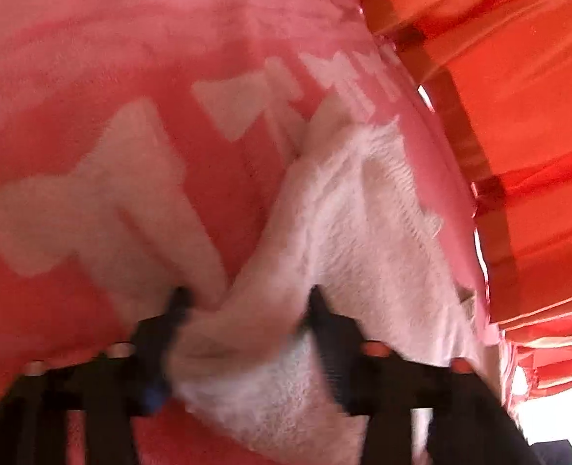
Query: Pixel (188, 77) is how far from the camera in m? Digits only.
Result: 0.136
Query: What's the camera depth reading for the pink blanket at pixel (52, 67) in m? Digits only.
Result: 0.082
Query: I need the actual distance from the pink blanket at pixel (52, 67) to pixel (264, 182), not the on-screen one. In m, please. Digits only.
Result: 0.122
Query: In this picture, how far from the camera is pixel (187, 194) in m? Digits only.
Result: 0.127
